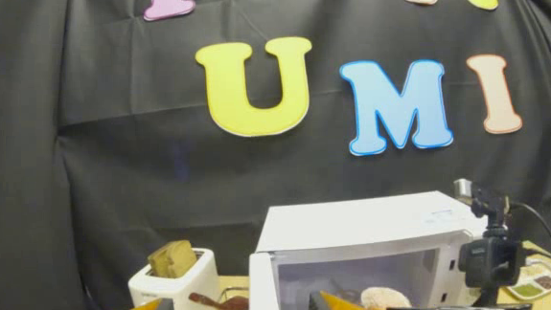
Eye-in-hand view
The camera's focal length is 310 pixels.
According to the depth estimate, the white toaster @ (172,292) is 0.49 meters from the camera.
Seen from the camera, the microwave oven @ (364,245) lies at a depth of 0.44 meters.
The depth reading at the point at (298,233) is 0.53 meters.
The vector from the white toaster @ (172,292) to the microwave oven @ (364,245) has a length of 0.35 meters.
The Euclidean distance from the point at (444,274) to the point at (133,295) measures 0.59 meters.
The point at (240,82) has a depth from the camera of 0.89 meters.
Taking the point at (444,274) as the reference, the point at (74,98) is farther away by 0.35 meters.
